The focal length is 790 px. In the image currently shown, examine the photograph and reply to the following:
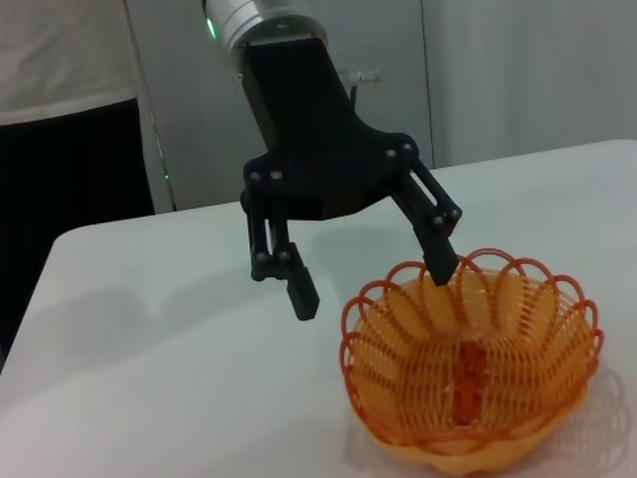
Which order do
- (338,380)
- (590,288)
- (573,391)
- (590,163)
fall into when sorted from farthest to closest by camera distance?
(590,163) > (590,288) > (338,380) > (573,391)

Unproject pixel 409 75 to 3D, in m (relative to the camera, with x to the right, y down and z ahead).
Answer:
(0.212, -0.382, 1.856)

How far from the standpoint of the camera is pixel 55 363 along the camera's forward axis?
54.3 cm

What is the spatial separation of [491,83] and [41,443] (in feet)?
3.92

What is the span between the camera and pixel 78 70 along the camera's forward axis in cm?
102.5

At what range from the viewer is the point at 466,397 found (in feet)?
1.44

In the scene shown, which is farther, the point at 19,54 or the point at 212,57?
the point at 212,57

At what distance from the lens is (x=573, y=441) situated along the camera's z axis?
41.4cm

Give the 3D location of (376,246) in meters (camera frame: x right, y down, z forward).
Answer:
(0.048, 0.006, 0.658)

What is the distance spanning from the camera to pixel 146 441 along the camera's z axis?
45.4cm

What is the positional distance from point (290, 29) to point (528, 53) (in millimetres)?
965

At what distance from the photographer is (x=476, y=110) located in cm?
158.9

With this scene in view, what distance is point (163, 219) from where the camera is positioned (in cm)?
76.2

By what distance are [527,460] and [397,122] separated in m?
1.54

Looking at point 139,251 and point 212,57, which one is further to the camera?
point 212,57

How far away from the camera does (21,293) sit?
108.9 centimetres

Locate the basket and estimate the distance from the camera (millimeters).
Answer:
(474,357), 467 millimeters

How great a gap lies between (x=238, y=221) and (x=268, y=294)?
156 mm
